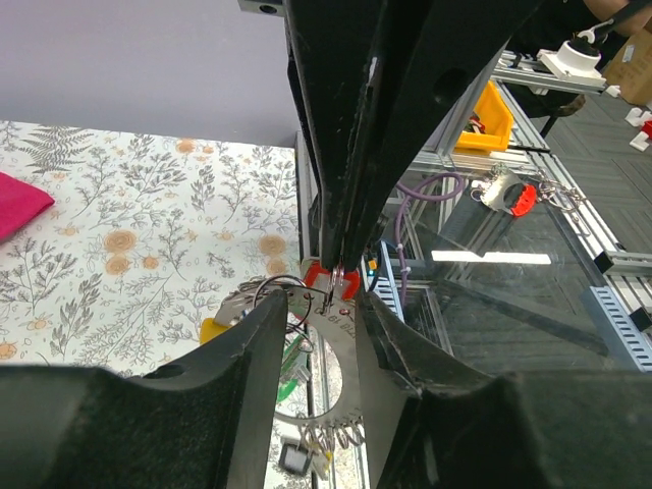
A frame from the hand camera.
Input: How far into the scene is the spot at (66, 341), counting from the camera? Tell me briefly.
Output: Approximately 42.9cm.
Input: How far into the scene is the spot at (599, 172), counting from the camera? Tell me briefly.
Output: Approximately 265.8cm.
Input: How far into the scene is the spot at (536, 133), counting from the camera? Tell me briefly.
Output: Approximately 96.3cm.
Input: How far into the scene is the spot at (25, 170), counting from the camera? Tell me briefly.
Output: Approximately 57.7cm.
Input: How far into the scene is the spot at (580, 72), counting from the camera? Tell me briefly.
Output: Approximately 114.4cm.
Input: How far into the scene is the spot at (166, 231), counting from the camera? Tell me briefly.
Output: Approximately 55.2cm.
Input: Compute the depth of the spot at (542, 305) in camera coordinates. Tell me briefly.
Output: Around 60.0cm.
